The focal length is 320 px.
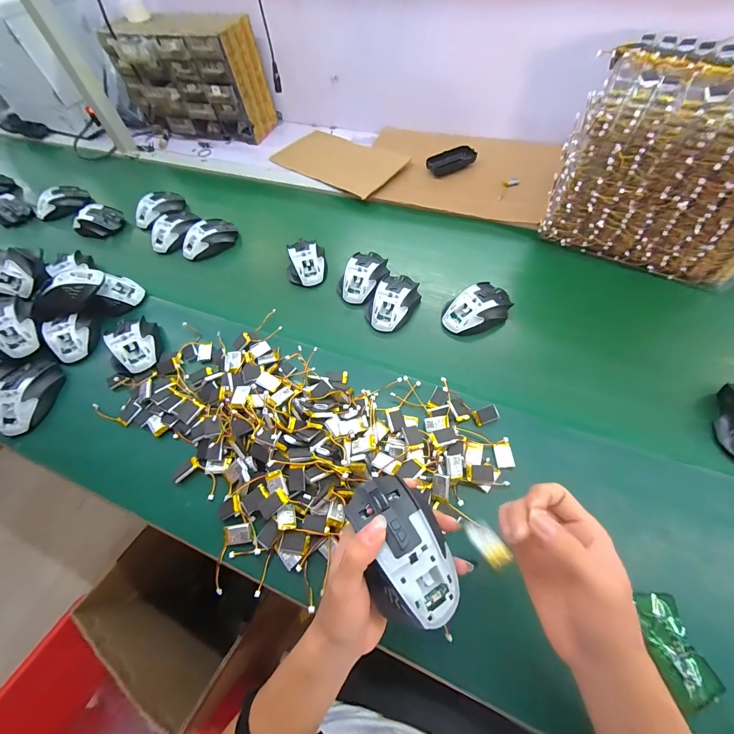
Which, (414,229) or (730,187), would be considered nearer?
(730,187)

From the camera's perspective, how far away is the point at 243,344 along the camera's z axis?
0.499 m

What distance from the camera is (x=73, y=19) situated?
78.4 centimetres

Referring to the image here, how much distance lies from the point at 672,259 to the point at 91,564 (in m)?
1.886

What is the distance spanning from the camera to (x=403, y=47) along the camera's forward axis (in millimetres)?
803

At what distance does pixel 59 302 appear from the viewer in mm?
522

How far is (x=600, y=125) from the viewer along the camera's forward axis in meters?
0.452

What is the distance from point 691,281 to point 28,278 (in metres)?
1.139

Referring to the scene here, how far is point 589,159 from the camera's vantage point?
0.495 metres

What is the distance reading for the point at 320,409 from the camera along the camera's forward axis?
41.0cm

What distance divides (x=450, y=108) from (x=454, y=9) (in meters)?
0.187

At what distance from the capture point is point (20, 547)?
1.097 m

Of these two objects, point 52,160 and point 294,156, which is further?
point 52,160

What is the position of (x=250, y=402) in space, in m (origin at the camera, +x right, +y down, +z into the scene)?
(-0.153, 0.046, 0.418)

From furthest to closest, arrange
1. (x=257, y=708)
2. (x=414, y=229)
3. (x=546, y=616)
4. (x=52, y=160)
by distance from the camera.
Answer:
1. (x=52, y=160)
2. (x=414, y=229)
3. (x=257, y=708)
4. (x=546, y=616)

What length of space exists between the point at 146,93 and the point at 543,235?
1056 mm

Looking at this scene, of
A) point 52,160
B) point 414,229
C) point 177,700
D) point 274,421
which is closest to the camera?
point 274,421

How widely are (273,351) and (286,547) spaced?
27.6 centimetres

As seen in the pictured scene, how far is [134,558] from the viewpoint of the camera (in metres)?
0.674

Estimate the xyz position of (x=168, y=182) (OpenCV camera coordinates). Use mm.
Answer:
(-555, -516, 885)

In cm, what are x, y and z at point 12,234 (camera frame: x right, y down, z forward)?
(-98.6, -36.9, 88.1)

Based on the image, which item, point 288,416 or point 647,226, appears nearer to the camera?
point 288,416

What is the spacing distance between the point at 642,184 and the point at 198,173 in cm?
98.5
